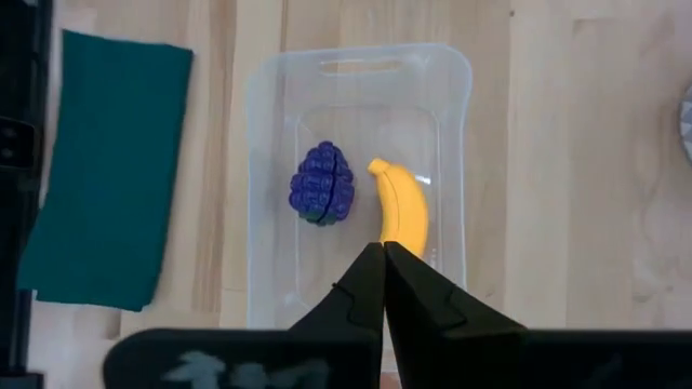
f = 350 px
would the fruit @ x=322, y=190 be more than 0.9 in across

yes

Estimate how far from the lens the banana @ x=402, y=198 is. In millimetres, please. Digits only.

251

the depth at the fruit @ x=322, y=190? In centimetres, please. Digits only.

24.4

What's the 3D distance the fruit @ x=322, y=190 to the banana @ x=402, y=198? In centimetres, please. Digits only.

5.7

